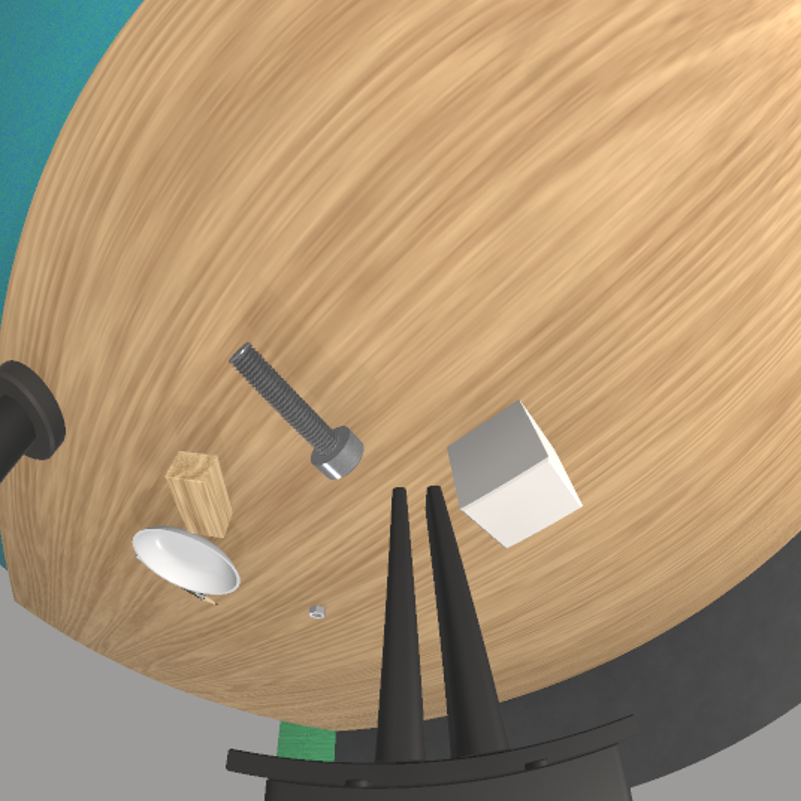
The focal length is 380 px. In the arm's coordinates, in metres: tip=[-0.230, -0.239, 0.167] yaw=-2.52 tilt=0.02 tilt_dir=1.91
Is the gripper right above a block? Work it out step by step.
Block: pixel (510, 477)
Going straight down, the gripper lands at: (402, 371)
Offset right in the picture ≈ 0.054 m
Offset up in the picture ≈ -0.035 m
Picture right, in the arm's axes = (cos(yaw), sin(yaw)) = (cos(-2.52), sin(-2.52)) = (-0.813, -0.582)
Picture up, in the arm's axes = (-sin(yaw), cos(yaw)) = (0.582, -0.813)
Move = offset right × picture right + offset up × picture up = 0.054 × (-0.813, -0.582) + (-0.035) × (0.582, -0.813) = (-0.064, -0.003) m
New position = tip + move = (-0.230, -0.239) + (-0.064, -0.003) = (-0.294, -0.242) m
Distance to move = √((-0.064)² + (-0.003)²) = 0.064 m
Lined up (within 0.02 m)? 0.064 ≥ 0.02, so no
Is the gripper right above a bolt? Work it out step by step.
Bolt: pixel (329, 446)
Going straight down, the gripper lands at: (402, 371)
Offset right in the picture ≈ -0.043 m
Offset up in the picture ≈ -0.036 m
Picture right, in the arm's axes = (cos(yaw), sin(yaw)) = (cos(-2.52), sin(-2.52)) = (-0.813, -0.582)
Picture up, in the arm's axes = (-sin(yaw), cos(yaw)) = (0.582, -0.813)
Move = offset right × picture right + offset up × picture up = -0.043 × (-0.813, -0.582) + (-0.036) × (0.582, -0.813) = (0.014, 0.054) m
New position = tip + move = (-0.230, -0.239) + (0.014, 0.054) = (-0.216, -0.185) m
Distance to move = √(0.014² + 0.054²) = 0.056 m
Lined up (within 0.02 m)? 0.056 ≥ 0.02, so no
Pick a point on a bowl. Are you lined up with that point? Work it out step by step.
Bowl: pixel (186, 559)
Going straight down, the gripper lands at: (402, 371)
Offset right in the picture ≈ -0.212 m
Offset up in the picture ≈ -0.198 m
Picture right, in the arm's axes = (cos(yaw), sin(yaw)) = (cos(-2.52), sin(-2.52)) = (-0.813, -0.582)
Picture up, in the arm's axes = (-sin(yaw), cos(yaw)) = (0.582, -0.813)
Move = offset right × picture right + offset up × picture up = -0.212 × (-0.813, -0.582) + (-0.198) × (0.582, -0.813) = (0.057, 0.284) m
New position = tip + move = (-0.230, -0.239) + (0.057, 0.284) = (-0.173, 0.045) m
Distance to move = √(0.057² + 0.284²) = 0.290 m
Lined up (within 0.02 m)? 0.290 ≥ 0.02, so no
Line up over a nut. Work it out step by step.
Nut: pixel (317, 611)
Going straight down, the gripper lands at: (402, 371)
Offset right in the picture ≈ -0.089 m
Offset up in the picture ≈ -0.282 m
Picture right, in the arm's axes = (cos(yaw), sin(yaw)) = (cos(-2.52), sin(-2.52)) = (-0.813, -0.582)
Picture up, in the arm's axes = (-sin(yaw), cos(yaw)) = (0.582, -0.813)
Move = offset right × picture right + offset up × picture up = -0.089 × (-0.813, -0.582) + (-0.282) × (0.582, -0.813) = (-0.092, 0.281) m
New position = tip + move = (-0.230, -0.239) + (-0.092, 0.281) = (-0.322, 0.042) m
Distance to move = √((-0.092)² + 0.281²) = 0.296 m
Lined up already (within 0.02 m)? 0.296 ≥ 0.02, so no
